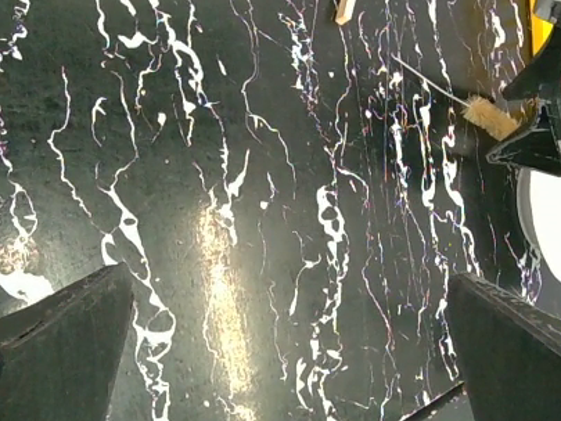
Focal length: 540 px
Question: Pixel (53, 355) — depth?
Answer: 0.100 meters

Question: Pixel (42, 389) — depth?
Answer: 0.096 meters

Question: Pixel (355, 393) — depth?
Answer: 0.413 meters

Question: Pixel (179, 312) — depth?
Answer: 0.325 meters

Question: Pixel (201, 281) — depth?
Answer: 0.336 meters

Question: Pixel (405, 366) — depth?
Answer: 0.452 meters

